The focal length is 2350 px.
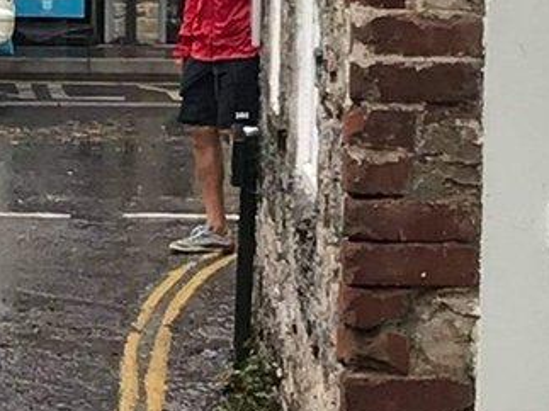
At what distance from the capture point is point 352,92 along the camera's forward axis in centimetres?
504

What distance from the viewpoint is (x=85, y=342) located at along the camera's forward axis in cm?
942

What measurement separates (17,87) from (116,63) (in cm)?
154

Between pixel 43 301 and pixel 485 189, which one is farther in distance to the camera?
pixel 43 301

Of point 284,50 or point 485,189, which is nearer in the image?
point 485,189

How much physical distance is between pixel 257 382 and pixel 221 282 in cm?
252

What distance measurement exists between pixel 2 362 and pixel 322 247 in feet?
11.3

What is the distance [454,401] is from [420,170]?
1.70 ft

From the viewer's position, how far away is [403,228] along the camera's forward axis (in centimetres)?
508

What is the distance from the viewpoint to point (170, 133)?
16.1 meters

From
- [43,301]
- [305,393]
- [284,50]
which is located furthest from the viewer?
[43,301]

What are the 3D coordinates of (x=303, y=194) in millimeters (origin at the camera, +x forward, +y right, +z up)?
(6682, 81, 31)

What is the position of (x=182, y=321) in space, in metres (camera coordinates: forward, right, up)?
(9.96, -0.39, -0.49)

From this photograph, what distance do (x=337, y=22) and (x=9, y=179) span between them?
8504 millimetres

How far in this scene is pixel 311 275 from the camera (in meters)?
6.13

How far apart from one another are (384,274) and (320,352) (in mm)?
736

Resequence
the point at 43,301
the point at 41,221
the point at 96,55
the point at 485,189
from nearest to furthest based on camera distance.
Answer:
the point at 485,189 < the point at 43,301 < the point at 41,221 < the point at 96,55

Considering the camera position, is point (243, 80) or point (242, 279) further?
point (243, 80)

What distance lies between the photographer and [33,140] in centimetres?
1548

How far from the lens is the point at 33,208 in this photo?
12.7 metres

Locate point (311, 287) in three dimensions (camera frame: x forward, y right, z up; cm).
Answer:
(614, 10, -21)

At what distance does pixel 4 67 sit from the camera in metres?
20.2

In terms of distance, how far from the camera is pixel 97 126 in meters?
16.5
